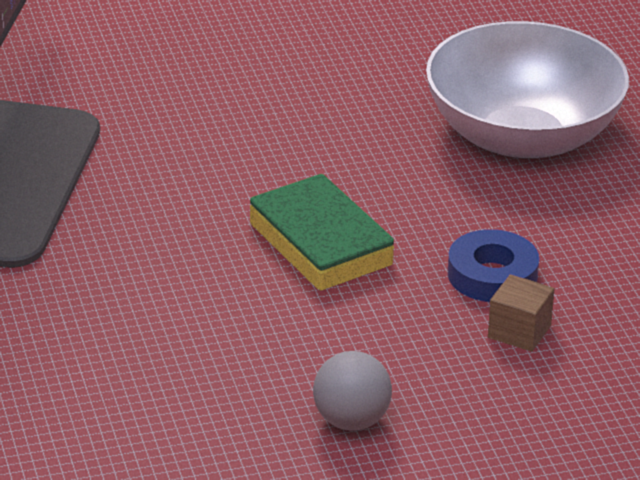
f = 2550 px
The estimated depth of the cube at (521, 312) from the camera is 1.90 meters.
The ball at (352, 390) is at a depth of 1.80 meters.
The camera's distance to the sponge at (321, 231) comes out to 1.99 meters.
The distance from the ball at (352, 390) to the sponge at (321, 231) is 0.22 meters.
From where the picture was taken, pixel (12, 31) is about 2.27 meters away.
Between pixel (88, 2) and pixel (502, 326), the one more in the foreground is pixel (502, 326).
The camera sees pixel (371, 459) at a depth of 1.81 meters.
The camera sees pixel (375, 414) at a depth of 1.81 meters.
